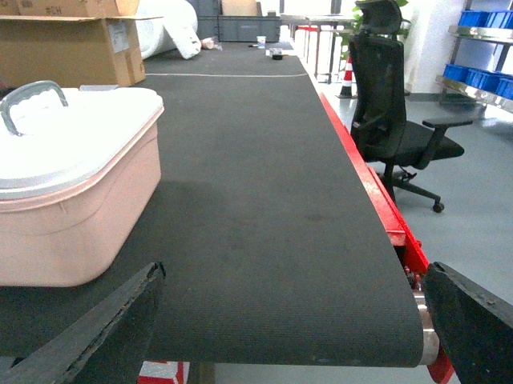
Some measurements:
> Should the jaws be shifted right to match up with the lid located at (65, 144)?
no
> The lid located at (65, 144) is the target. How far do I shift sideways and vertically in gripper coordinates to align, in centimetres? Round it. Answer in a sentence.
It's 22 cm to the left and 5 cm down.
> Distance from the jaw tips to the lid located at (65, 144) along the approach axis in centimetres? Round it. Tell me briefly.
Estimated 24 cm.
